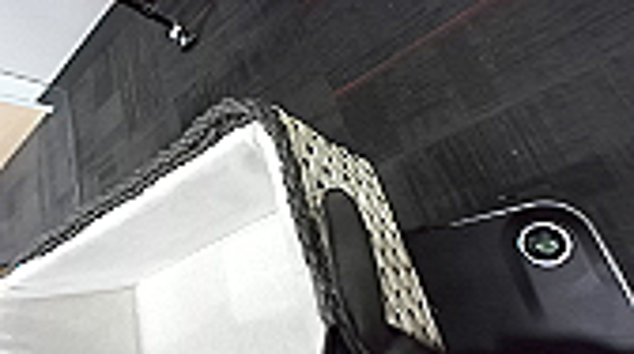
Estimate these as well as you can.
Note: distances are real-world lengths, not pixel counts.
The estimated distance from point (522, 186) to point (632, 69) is 27.0 centimetres.
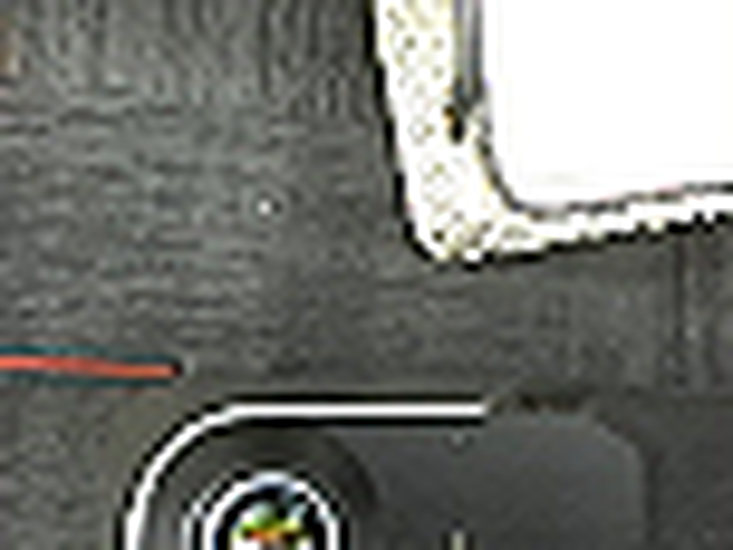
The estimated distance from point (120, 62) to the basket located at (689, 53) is 38.5 centimetres.
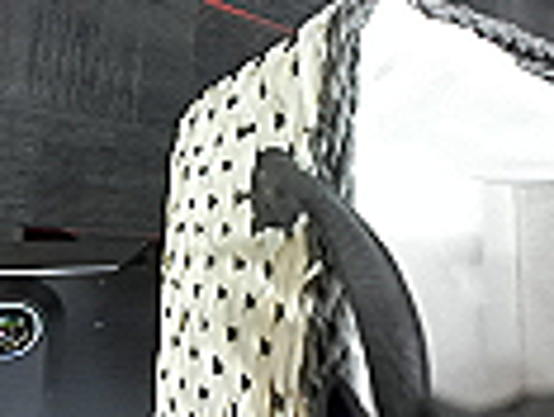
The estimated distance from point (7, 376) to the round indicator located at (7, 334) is 4.1 centimetres.
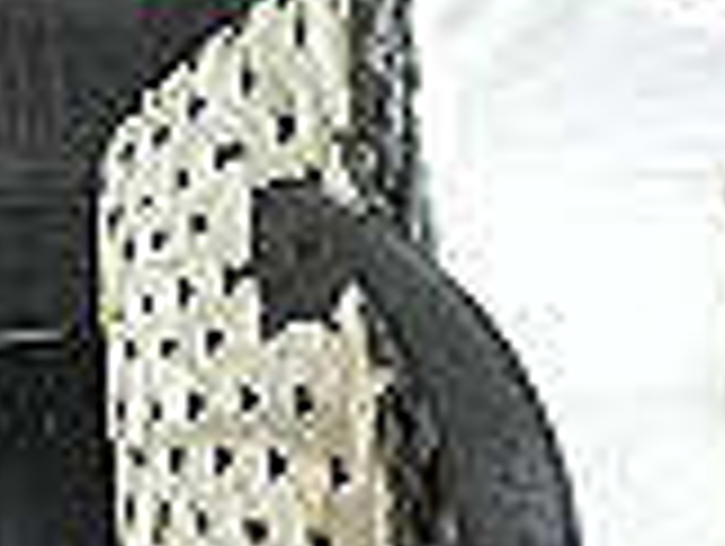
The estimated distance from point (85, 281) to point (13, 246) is 7.5 centimetres.
